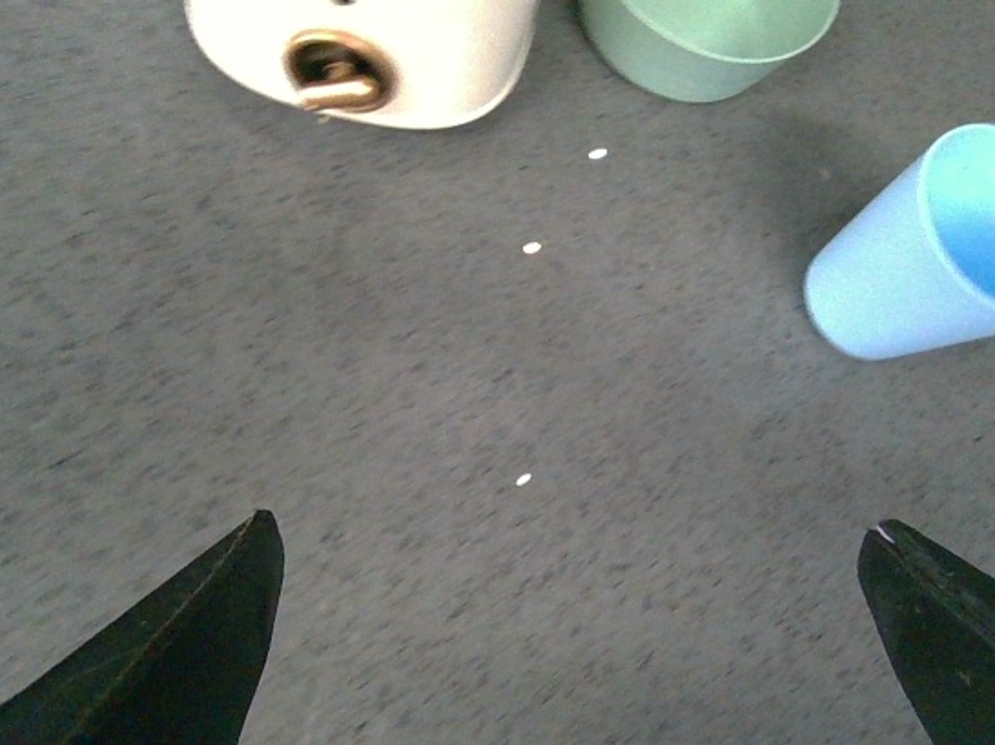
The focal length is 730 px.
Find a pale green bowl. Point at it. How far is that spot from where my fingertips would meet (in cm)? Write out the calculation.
Where the fingertips would meet: at (564, 542), depth ~ 10.2 cm
Pale green bowl: at (693, 19), depth ~ 36.1 cm
Forward = object depth - fingertip depth = 36.1 - 10.2 = 25.9 cm
Right of the fingertips ~ 8.7 cm
Down from the fingertips ~ -20.6 cm
Total distance = sqrt(forward**2 + right**2 + down**2) = sqrt(25.9**2 + 8.7**2 + (-20.6)**2) = 34.2 cm
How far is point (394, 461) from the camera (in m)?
0.268
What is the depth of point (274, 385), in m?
0.266
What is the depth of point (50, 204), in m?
0.267
